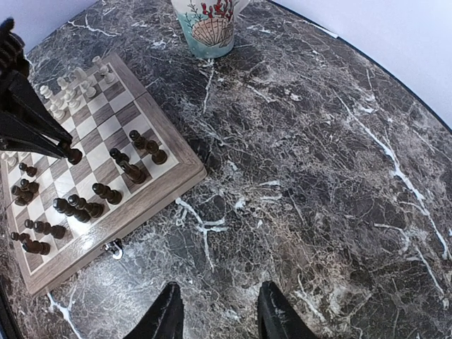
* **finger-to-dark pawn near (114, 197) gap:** 7.6 inches
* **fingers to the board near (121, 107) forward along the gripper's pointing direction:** 9.9 inches
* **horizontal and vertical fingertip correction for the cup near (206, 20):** 0.7 inches to the left / 5.7 inches up
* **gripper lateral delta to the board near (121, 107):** 5.3 inches to the left
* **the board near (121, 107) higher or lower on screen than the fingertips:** Higher
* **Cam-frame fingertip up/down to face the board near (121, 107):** Up
